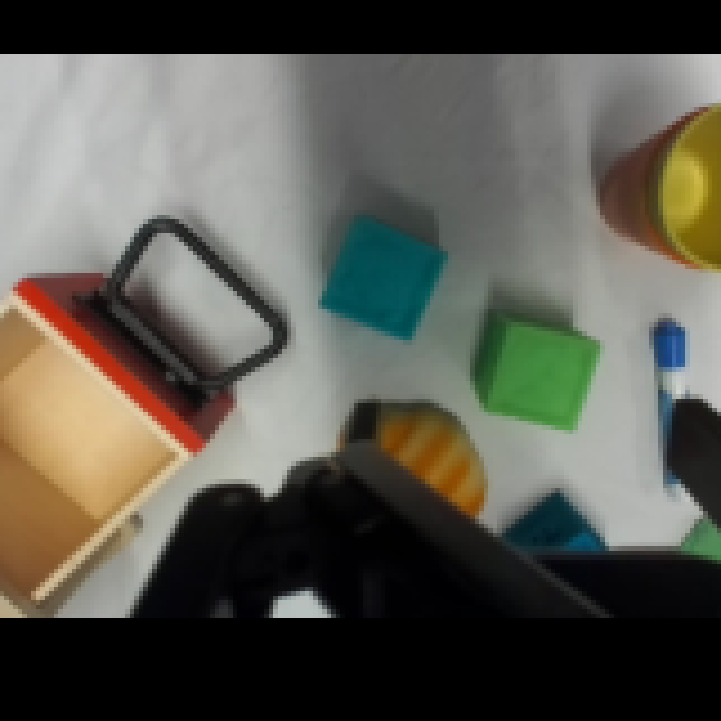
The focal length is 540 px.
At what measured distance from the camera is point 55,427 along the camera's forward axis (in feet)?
1.243

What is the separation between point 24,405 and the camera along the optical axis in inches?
14.81

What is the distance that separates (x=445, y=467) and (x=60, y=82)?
0.331m

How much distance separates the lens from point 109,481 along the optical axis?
386 mm

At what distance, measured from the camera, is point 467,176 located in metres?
0.336

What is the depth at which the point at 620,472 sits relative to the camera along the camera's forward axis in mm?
375

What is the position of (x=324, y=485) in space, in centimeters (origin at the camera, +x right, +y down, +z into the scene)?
(-0.7, 2.4, 10.7)

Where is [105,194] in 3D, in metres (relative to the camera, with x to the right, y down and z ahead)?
(-0.156, -0.103, 0.350)

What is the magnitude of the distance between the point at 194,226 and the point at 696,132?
0.307 m

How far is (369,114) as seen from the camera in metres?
0.331

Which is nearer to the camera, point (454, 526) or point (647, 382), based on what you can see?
point (454, 526)

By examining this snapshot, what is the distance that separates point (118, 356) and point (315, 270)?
126mm

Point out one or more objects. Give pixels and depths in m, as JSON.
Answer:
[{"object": "dark loop handle", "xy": [199, 306], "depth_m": 0.363}, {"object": "drawer", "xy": [29, 467], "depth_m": 0.379}]

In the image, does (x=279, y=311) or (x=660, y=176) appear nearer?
(x=660, y=176)

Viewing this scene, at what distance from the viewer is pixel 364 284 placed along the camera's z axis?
30.5 centimetres

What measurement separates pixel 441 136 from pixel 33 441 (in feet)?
1.081

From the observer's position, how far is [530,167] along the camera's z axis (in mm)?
333

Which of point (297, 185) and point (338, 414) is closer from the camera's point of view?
point (297, 185)
